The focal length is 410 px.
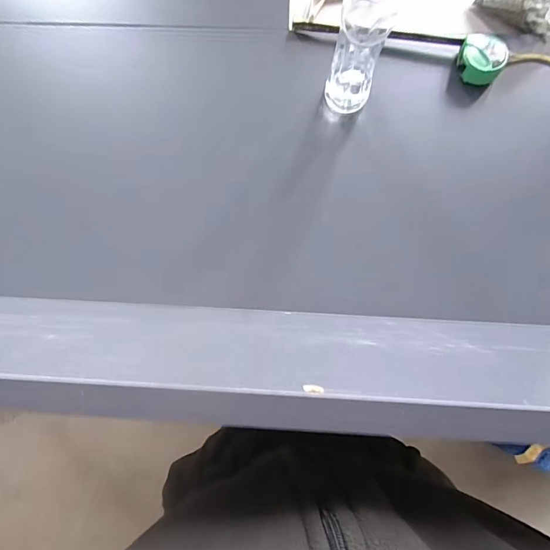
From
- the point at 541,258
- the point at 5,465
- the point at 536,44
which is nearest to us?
the point at 541,258

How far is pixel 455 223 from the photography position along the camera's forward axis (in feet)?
2.285

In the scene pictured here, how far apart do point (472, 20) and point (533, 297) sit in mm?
481

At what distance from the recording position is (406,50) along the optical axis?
0.706 meters

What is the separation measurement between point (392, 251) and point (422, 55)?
0.314m

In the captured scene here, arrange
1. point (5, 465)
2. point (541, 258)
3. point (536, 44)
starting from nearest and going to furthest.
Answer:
point (541, 258) → point (536, 44) → point (5, 465)

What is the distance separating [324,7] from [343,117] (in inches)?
8.21

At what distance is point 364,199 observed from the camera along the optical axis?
0.716m

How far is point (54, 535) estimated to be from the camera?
1305mm

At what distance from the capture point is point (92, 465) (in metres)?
1.341

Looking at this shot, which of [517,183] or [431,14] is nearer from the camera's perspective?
[517,183]

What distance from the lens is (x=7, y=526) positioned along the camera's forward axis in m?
1.320

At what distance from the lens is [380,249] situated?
0.728m

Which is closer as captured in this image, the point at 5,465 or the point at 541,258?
the point at 541,258

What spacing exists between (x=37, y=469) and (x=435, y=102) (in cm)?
161.0

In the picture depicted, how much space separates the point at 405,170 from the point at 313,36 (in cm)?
26.4

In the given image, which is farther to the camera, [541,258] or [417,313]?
[417,313]

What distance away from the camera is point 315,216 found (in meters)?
0.716

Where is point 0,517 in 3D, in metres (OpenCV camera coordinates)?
(-0.968, 0.861, 1.324)

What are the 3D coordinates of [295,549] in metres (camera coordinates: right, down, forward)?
(0.010, 0.140, 0.194)

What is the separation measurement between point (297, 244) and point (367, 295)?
0.154 m

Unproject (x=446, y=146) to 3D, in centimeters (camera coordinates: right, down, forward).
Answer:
(27.5, -20.2, 69.2)

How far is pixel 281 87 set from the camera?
707 mm
